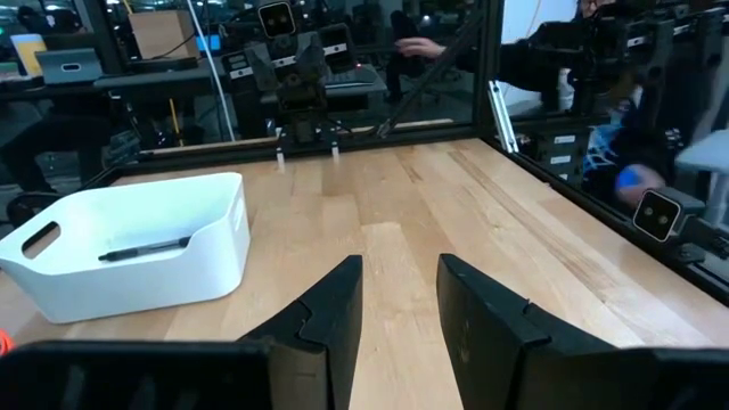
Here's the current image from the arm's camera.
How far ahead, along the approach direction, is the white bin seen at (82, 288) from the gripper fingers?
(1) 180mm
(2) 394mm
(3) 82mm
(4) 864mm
1
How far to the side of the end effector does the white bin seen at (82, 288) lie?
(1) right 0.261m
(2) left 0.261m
2
